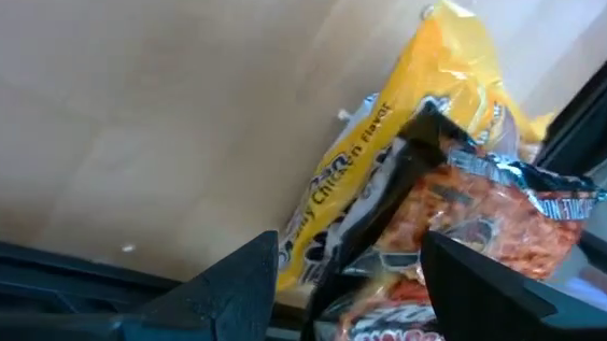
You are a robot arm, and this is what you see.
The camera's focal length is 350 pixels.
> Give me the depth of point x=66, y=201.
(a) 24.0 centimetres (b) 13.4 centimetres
b
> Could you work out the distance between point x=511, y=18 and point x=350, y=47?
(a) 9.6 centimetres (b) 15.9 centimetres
a
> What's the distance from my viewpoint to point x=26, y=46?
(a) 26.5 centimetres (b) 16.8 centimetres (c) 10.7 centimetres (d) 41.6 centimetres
c
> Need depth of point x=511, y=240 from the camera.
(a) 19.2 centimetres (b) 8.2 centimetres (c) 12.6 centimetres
c
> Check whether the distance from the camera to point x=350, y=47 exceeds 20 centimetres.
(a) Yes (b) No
b
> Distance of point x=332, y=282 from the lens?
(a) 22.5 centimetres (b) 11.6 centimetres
b
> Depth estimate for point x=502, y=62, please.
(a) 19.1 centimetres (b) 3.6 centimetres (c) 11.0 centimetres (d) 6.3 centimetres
a
